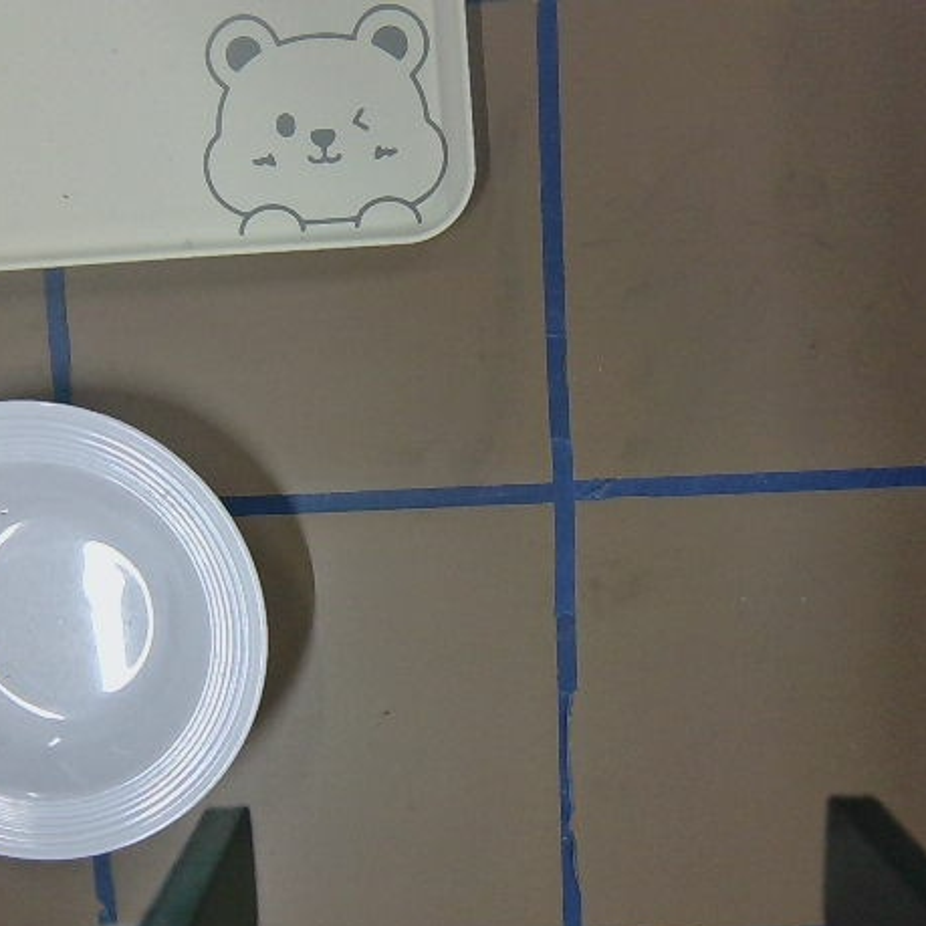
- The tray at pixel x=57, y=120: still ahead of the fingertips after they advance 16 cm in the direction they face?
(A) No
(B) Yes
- (B)
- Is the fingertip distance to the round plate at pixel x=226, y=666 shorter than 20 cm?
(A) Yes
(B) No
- (B)
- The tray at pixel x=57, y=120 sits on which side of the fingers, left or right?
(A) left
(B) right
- (A)
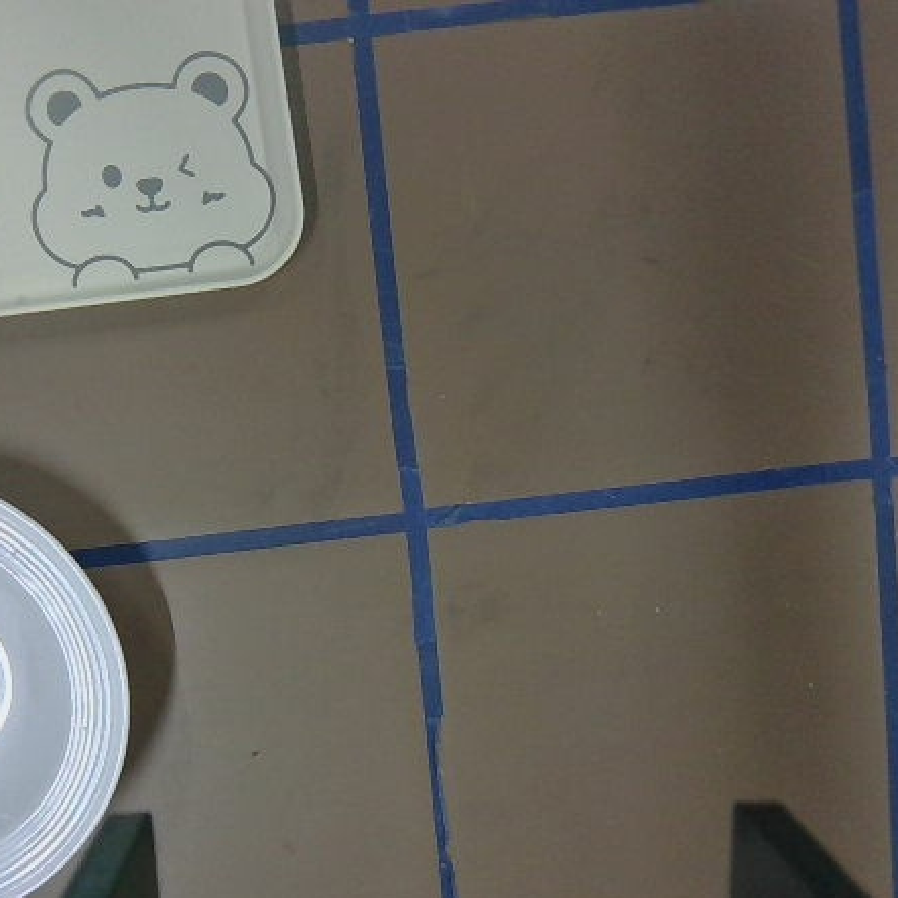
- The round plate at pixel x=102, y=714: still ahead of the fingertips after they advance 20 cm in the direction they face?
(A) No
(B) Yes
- (B)
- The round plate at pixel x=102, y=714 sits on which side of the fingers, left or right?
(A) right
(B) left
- (B)
